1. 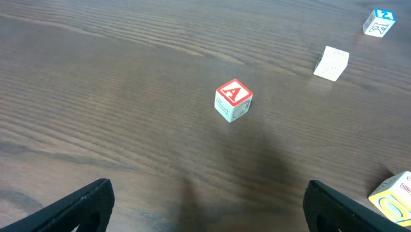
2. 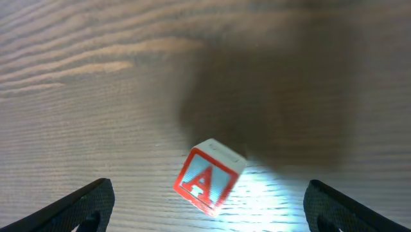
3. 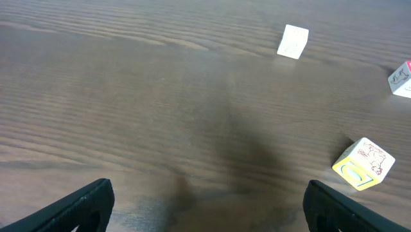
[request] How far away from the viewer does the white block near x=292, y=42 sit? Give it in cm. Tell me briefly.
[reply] The depth of the white block near x=292, y=42 is 26.7 cm.
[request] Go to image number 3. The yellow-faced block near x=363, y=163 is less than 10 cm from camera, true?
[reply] no
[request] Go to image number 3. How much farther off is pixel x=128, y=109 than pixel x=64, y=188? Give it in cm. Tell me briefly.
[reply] The extra depth of pixel x=128, y=109 over pixel x=64, y=188 is 4.7 cm.
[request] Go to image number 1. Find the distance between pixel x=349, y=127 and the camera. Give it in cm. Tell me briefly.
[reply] The depth at pixel x=349, y=127 is 24.0 cm.
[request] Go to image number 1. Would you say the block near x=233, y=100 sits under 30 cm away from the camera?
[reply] yes
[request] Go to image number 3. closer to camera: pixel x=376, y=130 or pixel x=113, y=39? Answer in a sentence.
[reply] Comparing how far pixel x=376, y=130 and pixel x=113, y=39 are from the camera, the nearer is pixel x=376, y=130.
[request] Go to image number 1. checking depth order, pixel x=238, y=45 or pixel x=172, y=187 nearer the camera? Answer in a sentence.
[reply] When pixel x=238, y=45 and pixel x=172, y=187 are compared by distance to the camera, the closer is pixel x=172, y=187.
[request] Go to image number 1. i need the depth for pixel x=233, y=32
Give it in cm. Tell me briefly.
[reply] Pixel x=233, y=32 has a depth from the camera of 33.9 cm.
